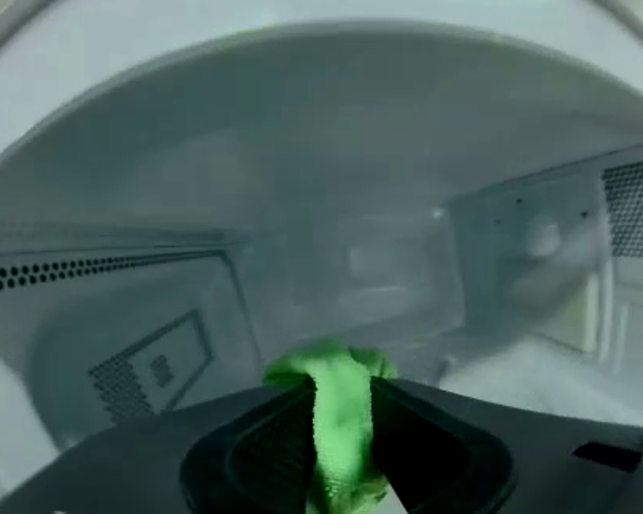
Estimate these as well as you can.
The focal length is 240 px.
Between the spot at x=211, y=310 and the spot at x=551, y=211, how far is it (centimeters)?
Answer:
Approximately 33.5 centimeters
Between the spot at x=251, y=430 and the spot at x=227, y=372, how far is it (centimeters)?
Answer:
Approximately 21.0 centimeters
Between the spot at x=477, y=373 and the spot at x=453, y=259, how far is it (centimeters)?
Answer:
Approximately 15.2 centimeters
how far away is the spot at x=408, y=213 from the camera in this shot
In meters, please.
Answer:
Approximately 0.285 meters
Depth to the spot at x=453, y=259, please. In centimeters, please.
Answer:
Approximately 30.1 centimeters
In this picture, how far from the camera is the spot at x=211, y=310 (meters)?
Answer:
Approximately 0.247 meters
